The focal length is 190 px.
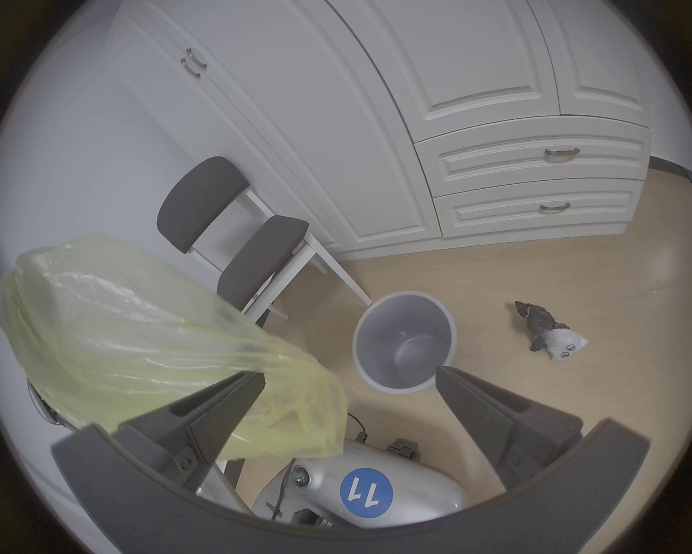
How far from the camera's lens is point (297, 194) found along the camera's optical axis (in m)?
0.672

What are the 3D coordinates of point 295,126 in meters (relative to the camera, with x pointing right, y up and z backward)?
(-0.143, 0.437, -0.437)

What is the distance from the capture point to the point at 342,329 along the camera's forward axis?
29.89 inches

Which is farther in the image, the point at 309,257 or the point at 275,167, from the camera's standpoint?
the point at 275,167

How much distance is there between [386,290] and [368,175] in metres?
0.442

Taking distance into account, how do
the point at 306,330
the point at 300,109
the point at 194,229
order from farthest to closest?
1. the point at 306,330
2. the point at 194,229
3. the point at 300,109

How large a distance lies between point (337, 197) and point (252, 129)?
14.65 inches

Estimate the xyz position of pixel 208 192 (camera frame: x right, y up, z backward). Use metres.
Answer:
(-0.514, 0.319, -0.567)

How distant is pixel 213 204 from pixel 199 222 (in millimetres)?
85

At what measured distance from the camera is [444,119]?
0.325 metres

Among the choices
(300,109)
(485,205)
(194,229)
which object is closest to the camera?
(300,109)

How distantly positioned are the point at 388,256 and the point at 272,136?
666 mm

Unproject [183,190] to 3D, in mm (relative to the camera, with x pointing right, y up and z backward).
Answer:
(-598, 322, -511)

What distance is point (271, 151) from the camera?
1.724ft

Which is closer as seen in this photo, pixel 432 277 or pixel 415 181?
pixel 415 181

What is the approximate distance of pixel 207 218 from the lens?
1.942 feet

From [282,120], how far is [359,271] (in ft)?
2.251

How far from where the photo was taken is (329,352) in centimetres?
72.7

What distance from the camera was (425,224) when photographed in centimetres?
62.5

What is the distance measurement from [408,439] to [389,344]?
28.9 cm

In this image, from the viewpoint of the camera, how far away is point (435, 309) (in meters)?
0.385

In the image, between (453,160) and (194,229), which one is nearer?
(453,160)

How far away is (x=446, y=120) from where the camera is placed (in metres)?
0.325
